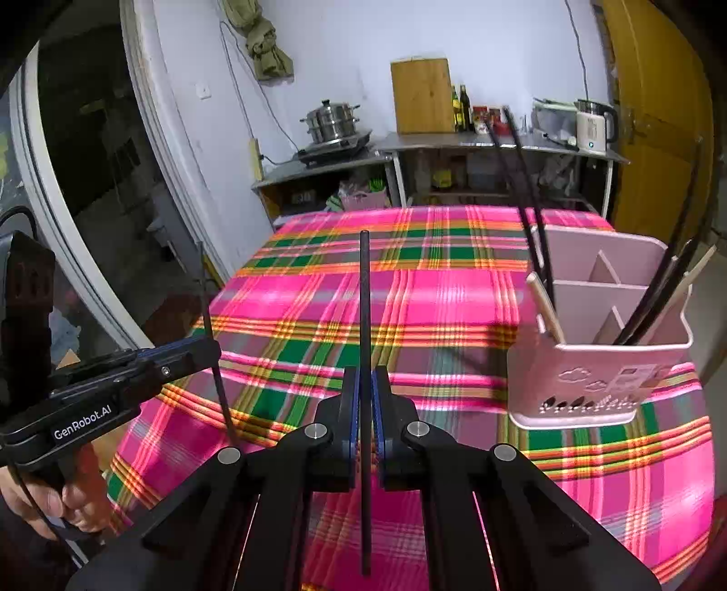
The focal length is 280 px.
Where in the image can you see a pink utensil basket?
(604, 363)

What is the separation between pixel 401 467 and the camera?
0.225 feet

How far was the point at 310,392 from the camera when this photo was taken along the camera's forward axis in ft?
0.935

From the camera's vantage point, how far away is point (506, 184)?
4.157 feet

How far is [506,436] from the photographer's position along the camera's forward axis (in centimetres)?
20.0

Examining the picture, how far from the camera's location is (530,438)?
0.626ft

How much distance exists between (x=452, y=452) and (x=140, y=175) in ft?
10.902

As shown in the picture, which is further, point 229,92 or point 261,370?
point 229,92

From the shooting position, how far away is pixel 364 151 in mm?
1199

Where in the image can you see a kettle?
[593,124]

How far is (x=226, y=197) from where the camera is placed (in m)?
1.160

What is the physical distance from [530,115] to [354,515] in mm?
1738

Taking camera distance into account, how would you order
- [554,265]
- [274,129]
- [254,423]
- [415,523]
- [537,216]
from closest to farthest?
[537,216] < [415,523] < [554,265] < [254,423] < [274,129]

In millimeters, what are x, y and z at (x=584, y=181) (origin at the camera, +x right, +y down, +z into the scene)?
(1239, -693, 1069)

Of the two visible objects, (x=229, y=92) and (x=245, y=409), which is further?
(x=229, y=92)

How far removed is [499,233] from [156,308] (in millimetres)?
2563

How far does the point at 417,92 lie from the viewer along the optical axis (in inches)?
45.04

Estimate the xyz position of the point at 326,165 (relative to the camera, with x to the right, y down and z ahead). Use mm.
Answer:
(-159, -633, 1149)

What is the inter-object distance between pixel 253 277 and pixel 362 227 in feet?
0.769
